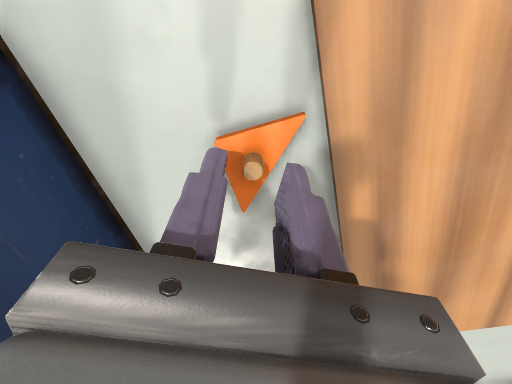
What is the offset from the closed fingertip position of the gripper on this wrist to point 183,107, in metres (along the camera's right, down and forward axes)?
(-0.040, -0.041, 0.006)

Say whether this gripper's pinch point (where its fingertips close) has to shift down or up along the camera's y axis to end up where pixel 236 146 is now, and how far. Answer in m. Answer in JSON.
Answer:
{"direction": "up", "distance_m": 0.020}

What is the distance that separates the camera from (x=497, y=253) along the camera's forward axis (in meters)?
0.212

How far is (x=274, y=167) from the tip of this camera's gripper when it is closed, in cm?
3.2

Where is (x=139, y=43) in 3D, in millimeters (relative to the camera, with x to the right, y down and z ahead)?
(-60, -76, 142)

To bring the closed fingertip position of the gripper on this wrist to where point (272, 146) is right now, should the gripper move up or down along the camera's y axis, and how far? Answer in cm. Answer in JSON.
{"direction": "up", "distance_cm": 2.0}

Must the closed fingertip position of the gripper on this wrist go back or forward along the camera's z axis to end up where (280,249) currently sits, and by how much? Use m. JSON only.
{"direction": "back", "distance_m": 0.030}

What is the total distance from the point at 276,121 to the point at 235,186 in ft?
0.164

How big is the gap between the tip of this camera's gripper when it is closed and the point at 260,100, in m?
0.045

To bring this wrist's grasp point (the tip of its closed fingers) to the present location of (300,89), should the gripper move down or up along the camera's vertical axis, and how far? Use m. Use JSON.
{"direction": "up", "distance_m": 0.049}

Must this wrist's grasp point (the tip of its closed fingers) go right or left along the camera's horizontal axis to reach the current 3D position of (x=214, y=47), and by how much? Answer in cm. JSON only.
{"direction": "left", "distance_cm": 1.9}

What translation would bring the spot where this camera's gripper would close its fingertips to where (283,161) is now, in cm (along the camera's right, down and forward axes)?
(2.0, -1.2, 2.5)

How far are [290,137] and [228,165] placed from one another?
4.2 centimetres

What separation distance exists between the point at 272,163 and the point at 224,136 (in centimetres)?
3.4

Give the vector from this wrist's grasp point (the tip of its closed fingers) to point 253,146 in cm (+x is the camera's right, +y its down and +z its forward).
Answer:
(0.1, -2.0, 1.3)

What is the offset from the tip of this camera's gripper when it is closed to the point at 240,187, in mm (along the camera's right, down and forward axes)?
(-8, 5, 29)

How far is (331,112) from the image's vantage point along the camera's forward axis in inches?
6.01

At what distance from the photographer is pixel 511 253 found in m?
0.212

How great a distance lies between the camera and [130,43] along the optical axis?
0.465 ft

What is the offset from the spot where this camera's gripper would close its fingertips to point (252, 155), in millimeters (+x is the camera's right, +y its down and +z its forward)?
(0, -14, 11)
